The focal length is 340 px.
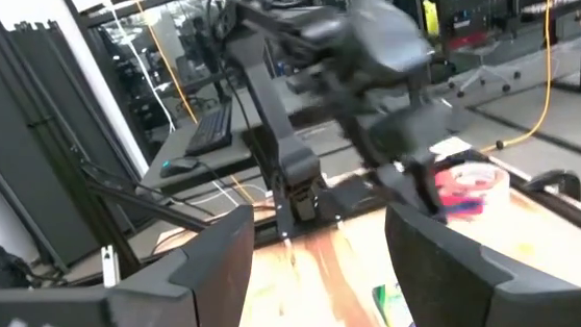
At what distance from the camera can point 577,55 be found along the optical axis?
3.223 m

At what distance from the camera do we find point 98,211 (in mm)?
591

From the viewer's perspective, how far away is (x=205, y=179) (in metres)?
0.985

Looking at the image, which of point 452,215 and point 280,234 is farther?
point 280,234

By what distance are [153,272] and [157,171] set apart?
1053 millimetres

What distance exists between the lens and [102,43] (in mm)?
3330

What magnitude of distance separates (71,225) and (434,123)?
299.2 cm

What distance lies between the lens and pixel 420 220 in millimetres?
91

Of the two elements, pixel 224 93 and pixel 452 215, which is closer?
pixel 452 215

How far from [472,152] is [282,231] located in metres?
0.428

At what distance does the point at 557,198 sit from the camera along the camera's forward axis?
20.47 inches

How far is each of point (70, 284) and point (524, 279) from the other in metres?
0.862

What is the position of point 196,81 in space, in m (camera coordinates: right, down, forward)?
(-0.999, -0.869, 3.567)

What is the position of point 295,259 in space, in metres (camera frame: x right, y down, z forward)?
(0.009, 0.172, 0.606)

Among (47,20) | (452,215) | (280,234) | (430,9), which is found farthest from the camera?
(47,20)

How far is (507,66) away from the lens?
3461 millimetres

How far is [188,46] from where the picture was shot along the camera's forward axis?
3.454 metres

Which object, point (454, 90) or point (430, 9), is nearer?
point (430, 9)

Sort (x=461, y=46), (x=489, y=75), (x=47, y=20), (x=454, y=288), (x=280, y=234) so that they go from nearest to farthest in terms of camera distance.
(x=454, y=288) < (x=280, y=234) < (x=461, y=46) < (x=47, y=20) < (x=489, y=75)

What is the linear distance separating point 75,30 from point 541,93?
13.870 feet

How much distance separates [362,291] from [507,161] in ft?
6.715

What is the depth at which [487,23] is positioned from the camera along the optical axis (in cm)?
204.0

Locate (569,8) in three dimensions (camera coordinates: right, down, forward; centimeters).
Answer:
(176.7, -98.1, 209.7)
